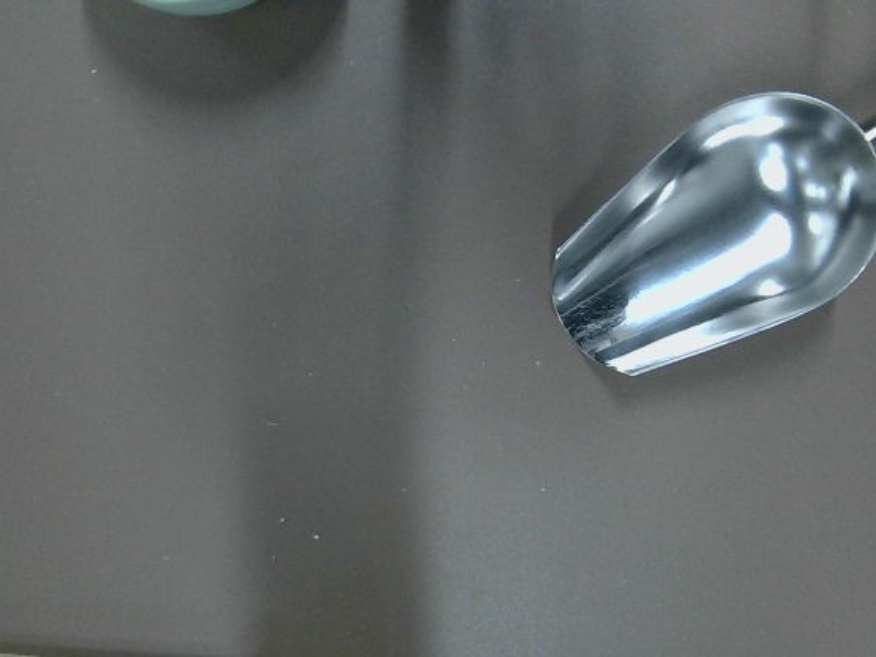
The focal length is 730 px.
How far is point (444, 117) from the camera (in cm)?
36.5
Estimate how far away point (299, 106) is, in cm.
36.8
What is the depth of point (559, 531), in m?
0.37
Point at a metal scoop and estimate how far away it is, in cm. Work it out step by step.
Position in the image: (753, 220)
Opposite edges: (724, 107), (806, 312)
Size in the image = √((806 − 724)² + (312 − 107)²) = 221 px
True size ≈ 9.9 cm
Distance = focal length × true size / size in the image = 730 × 9.9 / 221 = 32.7 cm
